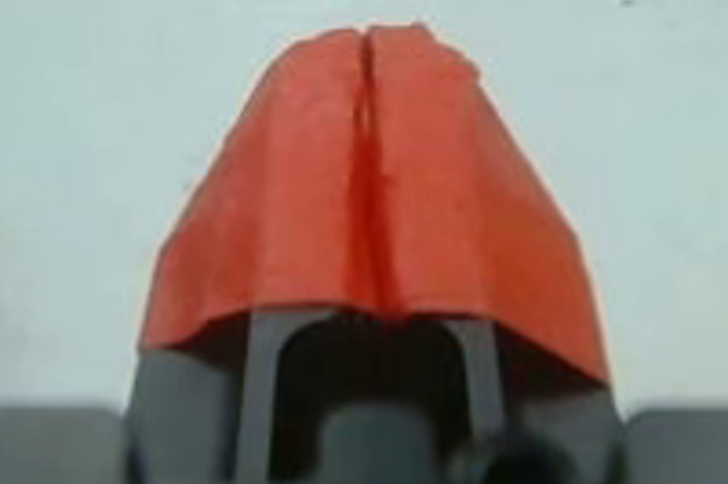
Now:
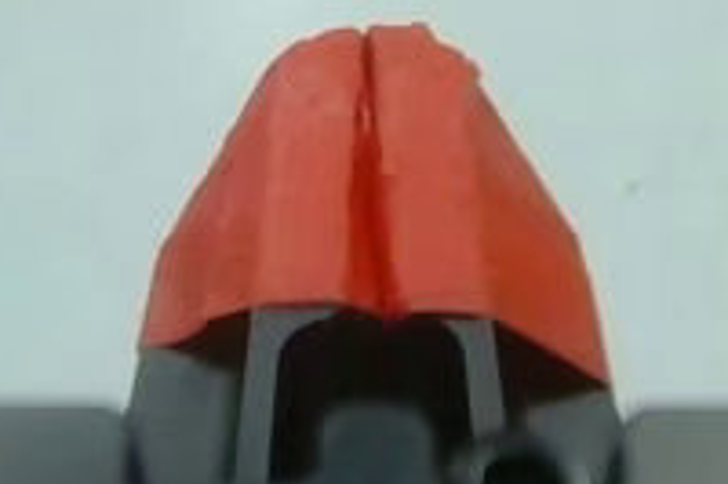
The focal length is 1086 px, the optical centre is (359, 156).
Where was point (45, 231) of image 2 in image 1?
[42, 17]
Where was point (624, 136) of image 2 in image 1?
out of view
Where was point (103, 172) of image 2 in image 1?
out of view
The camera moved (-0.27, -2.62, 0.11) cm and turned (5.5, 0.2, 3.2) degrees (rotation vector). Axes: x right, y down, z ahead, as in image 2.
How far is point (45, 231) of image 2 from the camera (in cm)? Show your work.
Same point in image 1: (42, 17)
Lens distortion: small
Without the rotation = (42, 17) rotated by (-5.5, -0.2, -3.2) degrees = (36, 140)
Disparity in y = 140 − 231 = -91 px
Pixels from centre = 140 − 156 = -16 px
Depth = (focal length × move down − pixels from centre × move ahead) ÷ disparity = (1086 × (-2.62) − (-16) × 0.11) ÷ (-91) = (-2845.32 − (-1.76)) ÷ (-91) = -2843.56 ÷ (-91) = 31.2 cm
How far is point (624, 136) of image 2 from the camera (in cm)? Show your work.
Same point in image 1: out of view, so can't triangulate
Depth by eye ≈ 31.0 cm
